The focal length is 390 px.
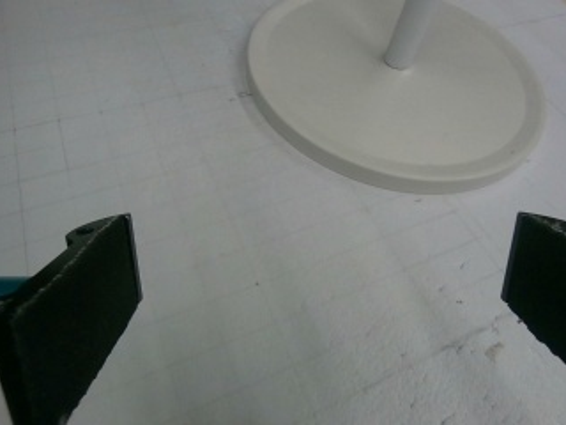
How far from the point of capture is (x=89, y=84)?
0.24m

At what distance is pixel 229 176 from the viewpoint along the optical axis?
210mm

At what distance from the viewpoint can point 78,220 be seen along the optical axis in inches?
7.28

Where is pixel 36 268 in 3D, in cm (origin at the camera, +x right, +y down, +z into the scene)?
(-11.1, 2.5, 16.9)

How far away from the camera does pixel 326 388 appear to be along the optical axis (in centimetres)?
15.7

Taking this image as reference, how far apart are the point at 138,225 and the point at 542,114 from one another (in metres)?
0.26

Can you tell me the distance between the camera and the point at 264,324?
0.17 meters

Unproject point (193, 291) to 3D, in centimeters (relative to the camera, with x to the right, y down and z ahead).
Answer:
(-4.0, 3.5, 17.2)

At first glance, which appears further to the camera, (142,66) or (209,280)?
(142,66)

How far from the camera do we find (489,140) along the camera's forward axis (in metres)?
0.23

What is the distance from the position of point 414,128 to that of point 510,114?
0.07m

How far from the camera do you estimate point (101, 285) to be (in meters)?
0.07

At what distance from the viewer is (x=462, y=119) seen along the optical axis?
9.33 inches

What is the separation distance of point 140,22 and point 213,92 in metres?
0.10

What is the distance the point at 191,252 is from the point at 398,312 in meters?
0.10

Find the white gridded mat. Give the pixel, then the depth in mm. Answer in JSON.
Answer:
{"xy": [213, 266], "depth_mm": 180}

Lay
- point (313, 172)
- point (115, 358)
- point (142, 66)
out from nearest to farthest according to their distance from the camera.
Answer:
point (115, 358) → point (313, 172) → point (142, 66)
